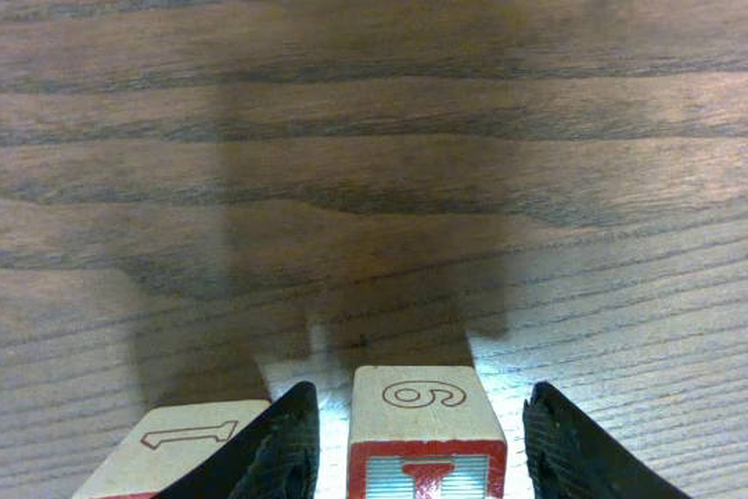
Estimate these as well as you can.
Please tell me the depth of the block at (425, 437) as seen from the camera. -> 8.2 cm
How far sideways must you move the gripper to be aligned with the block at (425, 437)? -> 0.2 cm to the right
